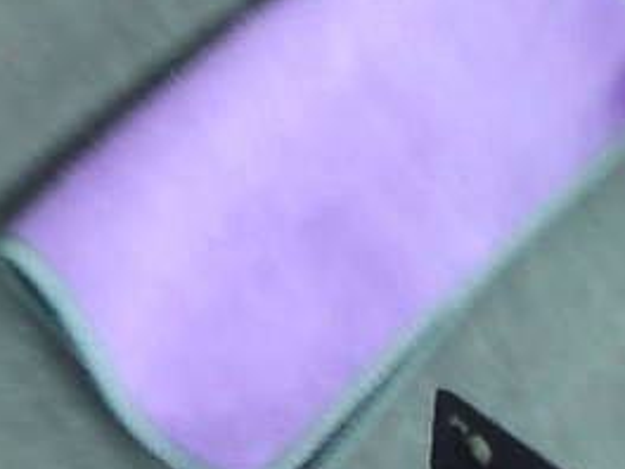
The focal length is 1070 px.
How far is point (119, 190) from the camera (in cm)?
29.9
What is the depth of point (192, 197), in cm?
30.9
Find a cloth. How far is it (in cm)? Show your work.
Pixel: (245, 259)
Edge pixels: (250, 14), (478, 284)
Apparent size = √((478 − 250)² + (284 − 14)²) = 353 px
True size ≈ 11.4 cm
Distance from the camera = focal length × true size ÷ apparent size = 1070 × 11.4 ÷ 353 = 34.6 cm
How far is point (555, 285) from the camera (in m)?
0.377
